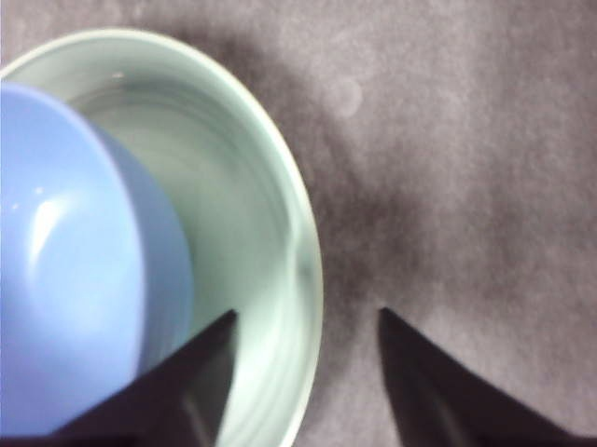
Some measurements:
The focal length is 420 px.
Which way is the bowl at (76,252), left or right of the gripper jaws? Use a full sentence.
In this image, the bowl at (76,252) sits on the gripper's left.
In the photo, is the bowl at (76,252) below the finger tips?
No.
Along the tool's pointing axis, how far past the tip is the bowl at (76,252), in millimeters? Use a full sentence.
The along-axis distance from the fingertips to the bowl at (76,252) works out to 63 millimeters.
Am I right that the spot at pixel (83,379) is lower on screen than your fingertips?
Yes.
